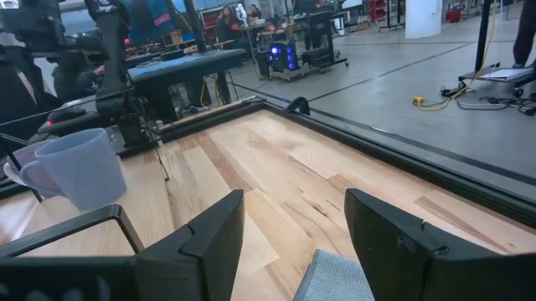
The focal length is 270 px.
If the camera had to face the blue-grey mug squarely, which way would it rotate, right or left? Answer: Left
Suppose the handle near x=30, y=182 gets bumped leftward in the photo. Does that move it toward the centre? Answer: No
